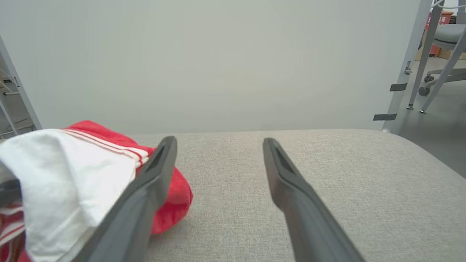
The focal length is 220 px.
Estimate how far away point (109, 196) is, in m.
0.16
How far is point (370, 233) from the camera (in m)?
0.23
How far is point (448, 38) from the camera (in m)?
1.19
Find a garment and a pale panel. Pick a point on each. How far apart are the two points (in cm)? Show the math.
Garment: pixel (75, 172), depth ≈ 15.3 cm
Pale panel: pixel (195, 52), depth ≈ 60.3 cm
Difference across the image ≈ 23.6 cm
Depth difference = 60.3 − 15.3 = 45.0 cm
Straight-line distance = √(difference across the image² + depth difference²) = √(23.6² + 45.0²) = 50.8 cm
